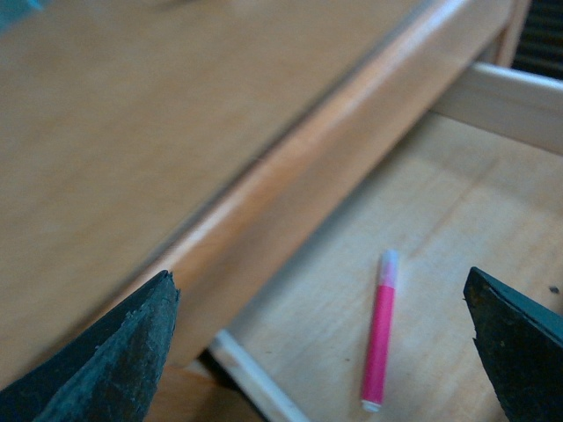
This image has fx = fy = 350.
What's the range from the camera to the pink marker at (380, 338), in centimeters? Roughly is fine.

28 cm

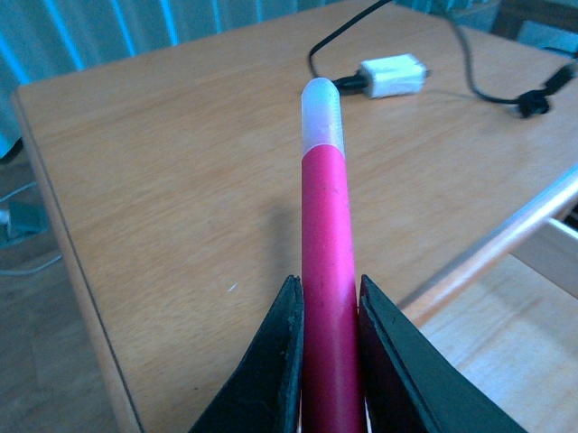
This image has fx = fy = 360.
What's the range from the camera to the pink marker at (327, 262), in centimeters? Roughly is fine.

10 cm

